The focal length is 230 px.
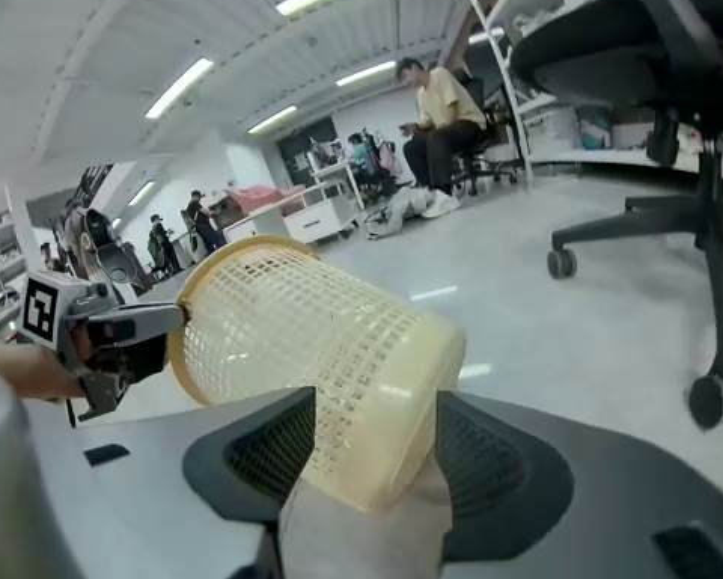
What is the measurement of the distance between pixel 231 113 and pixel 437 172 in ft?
16.211

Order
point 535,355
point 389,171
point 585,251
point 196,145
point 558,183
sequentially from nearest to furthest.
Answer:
point 535,355, point 585,251, point 558,183, point 389,171, point 196,145

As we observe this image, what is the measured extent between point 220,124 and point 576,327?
6.029 metres

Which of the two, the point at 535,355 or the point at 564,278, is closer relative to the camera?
the point at 535,355

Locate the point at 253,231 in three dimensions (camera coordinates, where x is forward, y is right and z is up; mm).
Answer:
(1681, -852, 452)

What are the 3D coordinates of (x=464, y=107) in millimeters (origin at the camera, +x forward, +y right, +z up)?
(1253, 718, 1292)

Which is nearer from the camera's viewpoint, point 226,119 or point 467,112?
point 467,112

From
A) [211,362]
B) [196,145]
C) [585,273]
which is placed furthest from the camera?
[196,145]

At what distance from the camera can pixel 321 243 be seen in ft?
6.005

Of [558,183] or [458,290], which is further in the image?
[558,183]

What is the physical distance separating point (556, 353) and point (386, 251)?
82.3cm

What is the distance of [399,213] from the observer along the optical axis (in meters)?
1.174

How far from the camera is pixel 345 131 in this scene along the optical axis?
492.5 cm

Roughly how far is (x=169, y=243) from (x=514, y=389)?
21.176ft

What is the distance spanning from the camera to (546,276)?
0.417 meters

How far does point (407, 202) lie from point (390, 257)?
0.454 m

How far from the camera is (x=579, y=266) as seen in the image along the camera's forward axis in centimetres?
39.0

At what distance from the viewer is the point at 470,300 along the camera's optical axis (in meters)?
0.460

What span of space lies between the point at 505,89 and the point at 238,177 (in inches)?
192.30

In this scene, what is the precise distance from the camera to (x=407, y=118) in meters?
4.657

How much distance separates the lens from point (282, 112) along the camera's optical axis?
381.4 centimetres

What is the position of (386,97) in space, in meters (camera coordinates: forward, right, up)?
(4.510, 0.550, 4.687)

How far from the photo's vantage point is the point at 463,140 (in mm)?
1324
